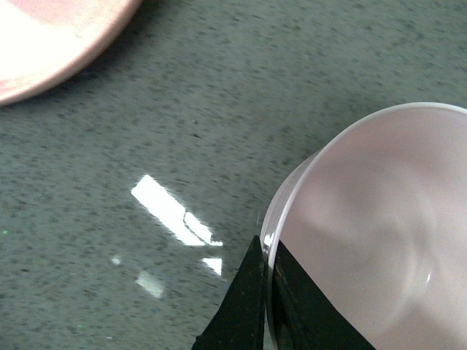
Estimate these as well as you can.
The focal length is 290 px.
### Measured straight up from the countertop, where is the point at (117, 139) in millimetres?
0 millimetres

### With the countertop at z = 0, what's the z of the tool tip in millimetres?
55 millimetres

